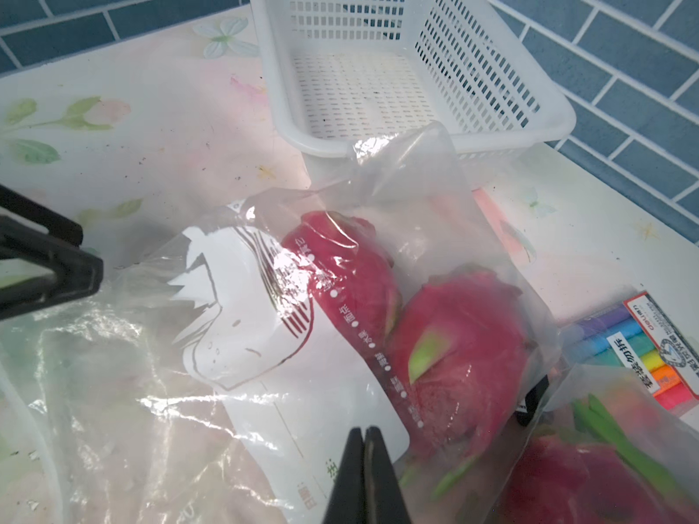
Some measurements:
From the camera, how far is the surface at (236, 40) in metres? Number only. 0.444
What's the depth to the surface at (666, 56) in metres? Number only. 0.324
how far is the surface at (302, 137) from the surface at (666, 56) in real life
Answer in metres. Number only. 0.425
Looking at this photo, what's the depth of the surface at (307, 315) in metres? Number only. 0.148
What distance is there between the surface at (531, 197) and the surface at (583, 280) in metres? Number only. 0.110
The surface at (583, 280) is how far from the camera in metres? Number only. 0.313
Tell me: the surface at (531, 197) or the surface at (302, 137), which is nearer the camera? surface at (302, 137)
